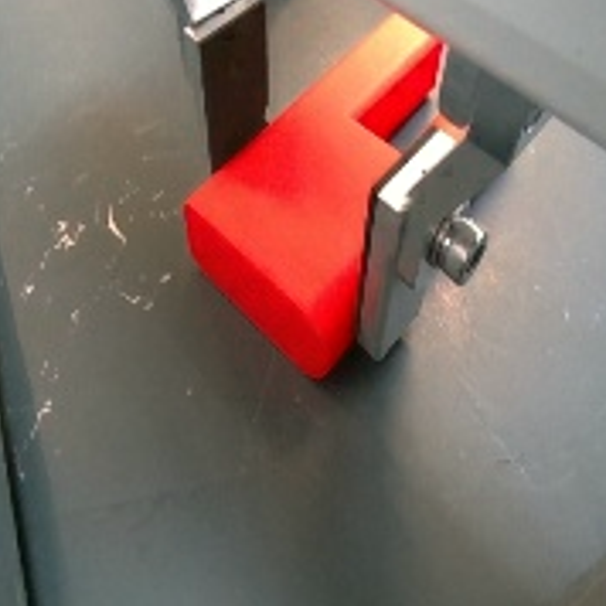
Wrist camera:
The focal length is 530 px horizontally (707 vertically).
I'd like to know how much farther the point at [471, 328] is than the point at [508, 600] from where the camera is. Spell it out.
Four centimetres.

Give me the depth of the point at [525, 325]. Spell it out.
Fifteen centimetres.

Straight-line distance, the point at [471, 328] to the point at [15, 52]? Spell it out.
Nineteen centimetres.

